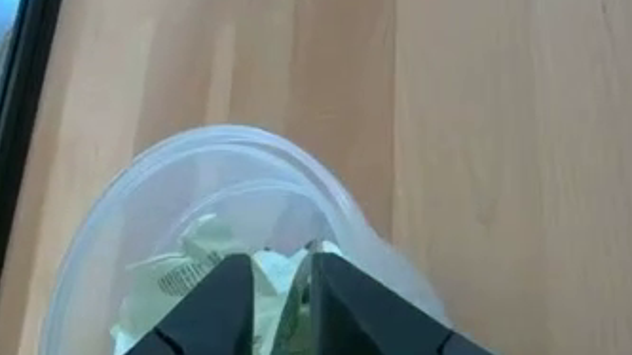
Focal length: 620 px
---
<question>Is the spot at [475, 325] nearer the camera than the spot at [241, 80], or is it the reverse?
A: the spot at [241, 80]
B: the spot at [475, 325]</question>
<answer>B</answer>
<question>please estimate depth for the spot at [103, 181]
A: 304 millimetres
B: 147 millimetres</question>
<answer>A</answer>
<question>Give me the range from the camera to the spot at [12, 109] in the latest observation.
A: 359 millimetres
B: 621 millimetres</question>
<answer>A</answer>
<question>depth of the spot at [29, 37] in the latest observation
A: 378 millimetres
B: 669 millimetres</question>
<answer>A</answer>
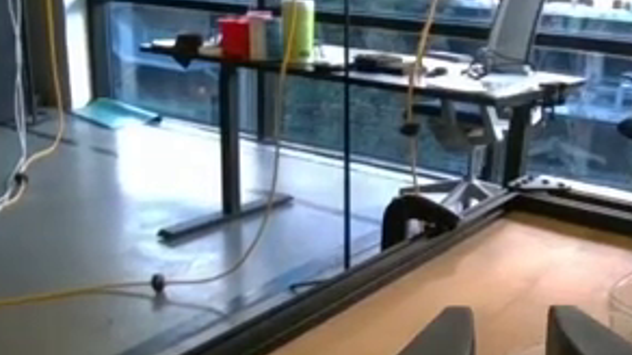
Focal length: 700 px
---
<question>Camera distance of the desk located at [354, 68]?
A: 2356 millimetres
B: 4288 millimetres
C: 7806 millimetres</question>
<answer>A</answer>
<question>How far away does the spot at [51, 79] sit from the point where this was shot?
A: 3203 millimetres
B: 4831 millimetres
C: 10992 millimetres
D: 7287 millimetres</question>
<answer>B</answer>
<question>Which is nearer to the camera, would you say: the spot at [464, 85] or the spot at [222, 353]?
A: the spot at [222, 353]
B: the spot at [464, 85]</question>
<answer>A</answer>
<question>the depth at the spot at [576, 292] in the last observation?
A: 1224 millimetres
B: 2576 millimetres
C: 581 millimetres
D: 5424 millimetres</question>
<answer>C</answer>
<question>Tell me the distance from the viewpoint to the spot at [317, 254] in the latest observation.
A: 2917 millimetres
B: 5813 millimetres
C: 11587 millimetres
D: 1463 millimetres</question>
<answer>A</answer>
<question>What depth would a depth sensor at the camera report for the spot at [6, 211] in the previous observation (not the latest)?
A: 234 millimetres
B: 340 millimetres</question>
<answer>B</answer>
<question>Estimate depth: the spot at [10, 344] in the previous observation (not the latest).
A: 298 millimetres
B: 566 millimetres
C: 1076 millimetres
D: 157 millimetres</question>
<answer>A</answer>
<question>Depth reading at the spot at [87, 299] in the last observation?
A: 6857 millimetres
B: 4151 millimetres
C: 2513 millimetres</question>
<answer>C</answer>
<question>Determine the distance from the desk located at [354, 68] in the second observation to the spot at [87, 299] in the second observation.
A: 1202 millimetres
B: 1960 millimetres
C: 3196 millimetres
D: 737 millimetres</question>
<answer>A</answer>
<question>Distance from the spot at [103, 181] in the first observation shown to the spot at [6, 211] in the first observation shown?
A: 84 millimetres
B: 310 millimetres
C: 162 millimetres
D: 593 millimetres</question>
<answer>A</answer>
